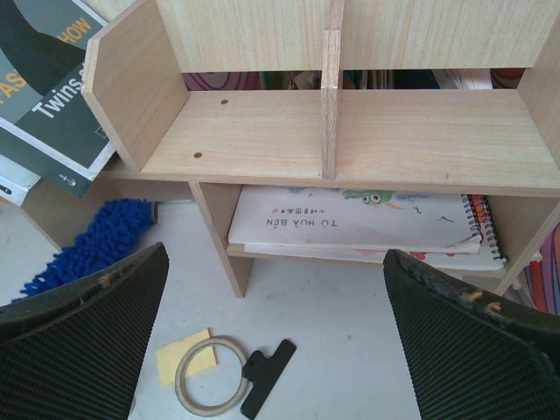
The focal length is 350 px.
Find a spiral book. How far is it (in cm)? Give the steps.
Position in the image: (310, 218)
Edges: (234, 215), (476, 224)
Span in the image = sqrt((476 - 234)^2 + (224 - 215)^2) = 242 px
True span: about 27.8 cm
Depth = focal length * true span / span in the image = 350 * 27.8 / 242 = 40.2 cm
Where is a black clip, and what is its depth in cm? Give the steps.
Position in the image: (263, 371)
Edges: (245, 365), (275, 383)
Span in the image = sqrt((275 - 245)^2 + (383 - 365)^2) = 35 px
True span: about 4.3 cm
Depth = focal length * true span / span in the image = 350 * 4.3 / 35 = 43.0 cm
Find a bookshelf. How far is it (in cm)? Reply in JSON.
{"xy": [488, 143], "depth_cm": 30.9}
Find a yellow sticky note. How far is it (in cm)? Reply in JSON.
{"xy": [170, 354], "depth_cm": 46.4}
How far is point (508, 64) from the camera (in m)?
0.33
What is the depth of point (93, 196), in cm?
54.4
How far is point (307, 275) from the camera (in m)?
0.53
